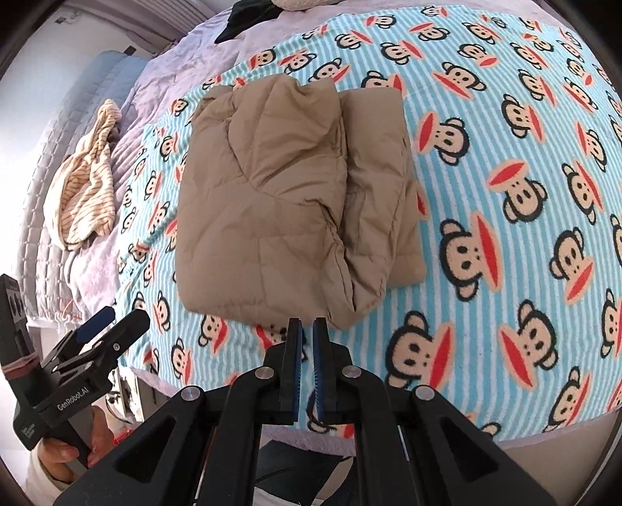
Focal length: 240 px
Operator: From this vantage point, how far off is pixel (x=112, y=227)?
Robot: 56.0 cm
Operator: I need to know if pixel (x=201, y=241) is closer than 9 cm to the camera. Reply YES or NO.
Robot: NO
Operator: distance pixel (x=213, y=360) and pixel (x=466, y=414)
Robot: 33.0 cm
